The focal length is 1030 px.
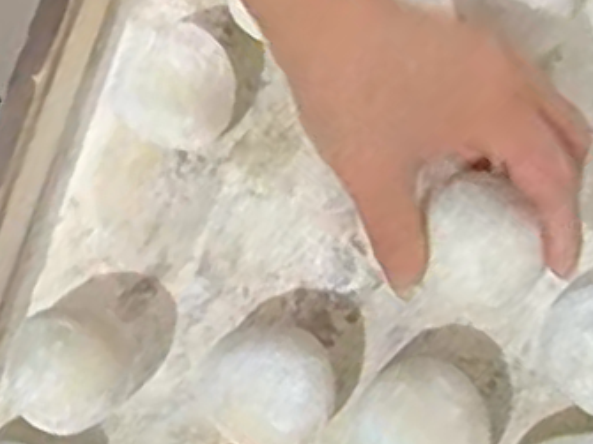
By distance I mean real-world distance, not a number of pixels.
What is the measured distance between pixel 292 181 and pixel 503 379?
0.430 ft

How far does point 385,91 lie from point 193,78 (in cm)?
11.1

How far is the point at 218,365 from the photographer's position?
422 millimetres

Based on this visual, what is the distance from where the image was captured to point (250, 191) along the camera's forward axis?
484mm

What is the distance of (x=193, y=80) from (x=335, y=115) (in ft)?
0.30

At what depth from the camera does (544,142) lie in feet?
1.31

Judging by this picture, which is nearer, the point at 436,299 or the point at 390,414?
the point at 390,414

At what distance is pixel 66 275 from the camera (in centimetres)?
46.3

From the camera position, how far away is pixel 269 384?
412 mm

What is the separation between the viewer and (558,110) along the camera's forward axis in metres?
0.41

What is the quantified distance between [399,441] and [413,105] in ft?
0.44

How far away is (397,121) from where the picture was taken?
380mm

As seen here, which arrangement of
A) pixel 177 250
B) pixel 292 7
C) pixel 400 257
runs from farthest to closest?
1. pixel 177 250
2. pixel 400 257
3. pixel 292 7

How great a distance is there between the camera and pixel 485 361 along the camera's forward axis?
47.0 cm

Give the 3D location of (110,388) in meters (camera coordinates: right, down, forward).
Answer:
(-0.075, 0.068, 0.412)

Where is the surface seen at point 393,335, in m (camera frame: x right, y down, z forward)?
(0.044, 0.051, 0.470)

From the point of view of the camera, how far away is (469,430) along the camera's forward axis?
418mm

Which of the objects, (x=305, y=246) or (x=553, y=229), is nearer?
(x=553, y=229)

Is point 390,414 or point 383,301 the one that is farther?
point 383,301

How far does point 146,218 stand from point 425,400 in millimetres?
154

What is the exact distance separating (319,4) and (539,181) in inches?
4.25

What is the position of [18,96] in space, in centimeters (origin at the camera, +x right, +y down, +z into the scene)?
(-12.0, -5.5, 43.6)

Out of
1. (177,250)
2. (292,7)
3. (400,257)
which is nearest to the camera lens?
(292,7)
